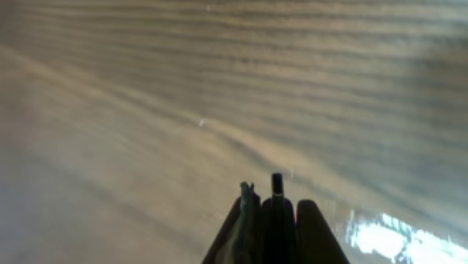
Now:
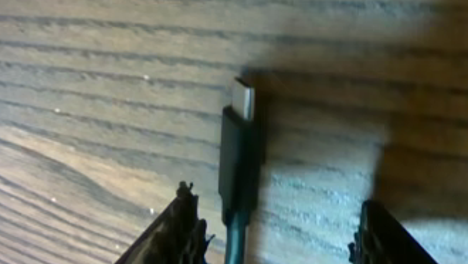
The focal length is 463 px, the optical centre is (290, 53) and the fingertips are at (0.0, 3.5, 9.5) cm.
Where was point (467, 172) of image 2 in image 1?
out of view
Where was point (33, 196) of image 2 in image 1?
[218, 164]
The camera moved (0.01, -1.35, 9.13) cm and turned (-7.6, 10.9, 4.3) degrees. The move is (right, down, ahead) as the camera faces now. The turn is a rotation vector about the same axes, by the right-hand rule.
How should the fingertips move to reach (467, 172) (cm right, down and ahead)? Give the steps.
In image 1: out of view, so can't triangulate
Depth: about 9.0 cm
Right of the camera = (x - centre x) * depth / focal length = (467 - 290) * 9.0 / 463 = 3.4 cm
Down from the camera = (y - centre y) * depth / focal length = (172 - 53) * 9.0 / 463 = 2.3 cm
From the fingertips = (right, down, depth) - fingertips = (3.4, 2.3, 9.0) - (0.0, 3.5, 9.5) = (3.4, -1.2, -0.5) cm
Between the fingers? maybe
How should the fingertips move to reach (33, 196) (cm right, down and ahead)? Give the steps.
In image 1: (218, 164)
Lens distortion: small
Corrected for the turn = (218, 164) rotated by (7.6, -10.9, -4.3) degrees = (133, 113)
Parallax in x = 133 - 33 = 100 px
Pixels from centre = 133 - 290 = -157 px
Depth = (focal length * move right - pixels from centre * move ahead) / parallax = (463 * 0.01 - (-157) * 9.13) / 100 = (4.63 - (-1433.41)) / 100 = 1438.04 / 100 = 14.4 cm
Right of the camera = (x - centre x) * depth / focal length = (33 - 290) * 14.4 / 463 = -8.0 cm
Down from the camera = (y - centre y) * depth / focal length = (196 - 53) * 14.4 / 463 = 4.4 cm
From the fingertips = (right, down, depth) - fingertips = (-8.0, 4.4, 14.4) - (0.0, 3.5, 9.5) = (-8.0, 0.9, 4.9) cm
Between the fingers? no
